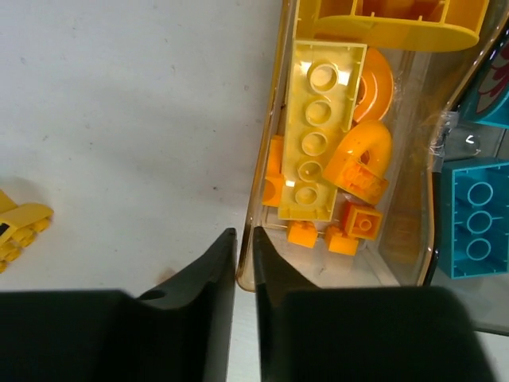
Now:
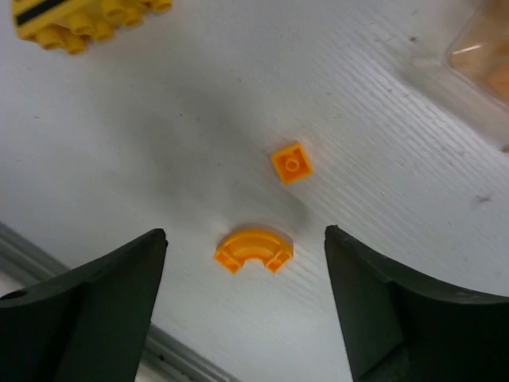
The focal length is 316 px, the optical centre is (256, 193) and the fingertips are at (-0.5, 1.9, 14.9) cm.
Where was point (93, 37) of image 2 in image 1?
[8, 260]
